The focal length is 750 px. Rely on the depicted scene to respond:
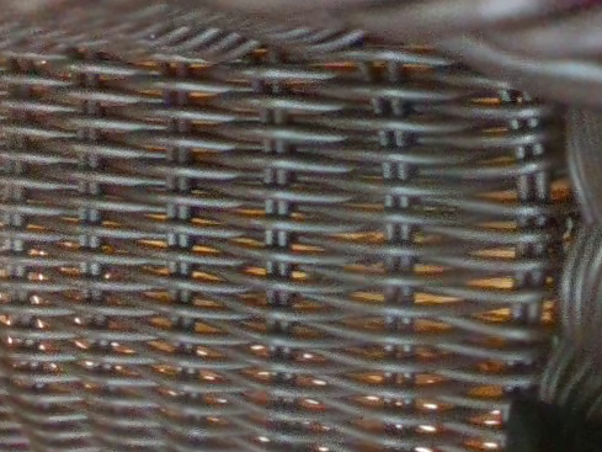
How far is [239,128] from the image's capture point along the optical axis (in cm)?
16.9

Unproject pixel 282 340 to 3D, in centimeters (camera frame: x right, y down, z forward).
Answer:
(-0.4, 2.7, 17.5)

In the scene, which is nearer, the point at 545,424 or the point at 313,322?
the point at 545,424

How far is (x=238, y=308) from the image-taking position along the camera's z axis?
7.02 inches

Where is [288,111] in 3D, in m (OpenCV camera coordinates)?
(-0.003, -0.025, 0.162)

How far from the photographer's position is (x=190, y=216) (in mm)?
178

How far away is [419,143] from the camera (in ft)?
0.507

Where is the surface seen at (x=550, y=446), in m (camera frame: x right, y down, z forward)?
(0.035, 0.031, 0.105)

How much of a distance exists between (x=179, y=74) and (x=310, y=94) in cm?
3.2

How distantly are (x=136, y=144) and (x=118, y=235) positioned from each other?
0.024 metres

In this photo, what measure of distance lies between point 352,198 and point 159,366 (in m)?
0.068

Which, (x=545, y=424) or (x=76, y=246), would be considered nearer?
(x=545, y=424)

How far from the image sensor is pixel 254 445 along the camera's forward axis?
0.590 ft

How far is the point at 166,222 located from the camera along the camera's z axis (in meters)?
0.181

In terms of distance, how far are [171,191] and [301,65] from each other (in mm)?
44

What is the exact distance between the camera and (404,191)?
157 millimetres

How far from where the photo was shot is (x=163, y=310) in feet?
0.605

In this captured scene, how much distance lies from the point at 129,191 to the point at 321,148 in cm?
5.1

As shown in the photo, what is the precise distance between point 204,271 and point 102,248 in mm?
28

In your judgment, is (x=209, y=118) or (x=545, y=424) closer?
(x=545, y=424)

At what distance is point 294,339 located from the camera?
17.4 cm
